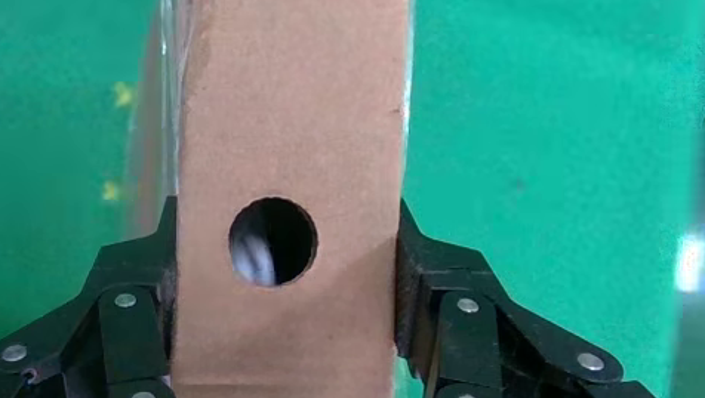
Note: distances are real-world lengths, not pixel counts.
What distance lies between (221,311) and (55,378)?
41 mm

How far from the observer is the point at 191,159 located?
13.2 centimetres

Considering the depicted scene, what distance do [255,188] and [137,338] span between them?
0.044 meters

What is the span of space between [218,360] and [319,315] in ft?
0.076

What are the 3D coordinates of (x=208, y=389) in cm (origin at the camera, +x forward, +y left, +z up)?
(13.1, 3.0, -4.0)

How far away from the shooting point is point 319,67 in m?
0.140

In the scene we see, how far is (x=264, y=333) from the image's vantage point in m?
0.134

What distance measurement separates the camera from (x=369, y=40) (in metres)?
0.143

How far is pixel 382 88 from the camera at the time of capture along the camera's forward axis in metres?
0.143

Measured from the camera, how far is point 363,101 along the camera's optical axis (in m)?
0.142

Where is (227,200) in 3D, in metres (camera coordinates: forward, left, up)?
(0.133, 0.026, 0.000)

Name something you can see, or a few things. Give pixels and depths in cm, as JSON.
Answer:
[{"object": "box", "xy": [299, 142], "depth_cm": 13.8}]

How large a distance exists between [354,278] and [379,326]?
1.2cm

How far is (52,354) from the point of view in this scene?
0.323ft

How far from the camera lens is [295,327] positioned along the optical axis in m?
0.136
